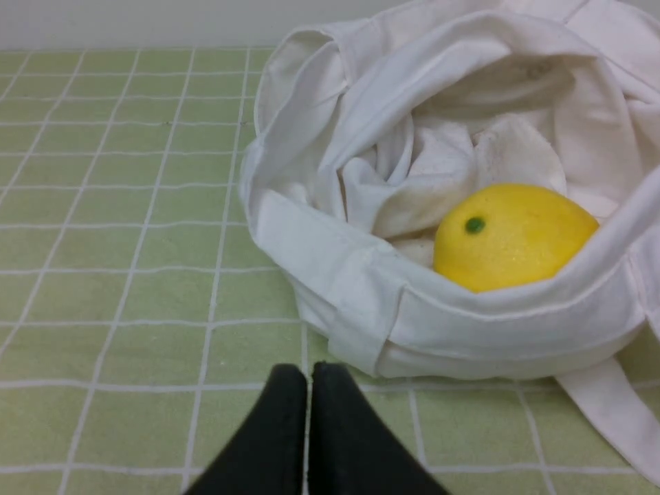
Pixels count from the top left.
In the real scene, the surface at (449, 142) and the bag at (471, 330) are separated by five inches, point to point.
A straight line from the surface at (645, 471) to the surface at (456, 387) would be three inches long.
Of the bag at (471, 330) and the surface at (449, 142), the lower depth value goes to the bag at (471, 330).
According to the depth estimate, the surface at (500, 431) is eleven inches from the camera.
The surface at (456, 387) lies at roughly eleven inches from the camera.
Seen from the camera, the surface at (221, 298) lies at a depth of thirteen inches.
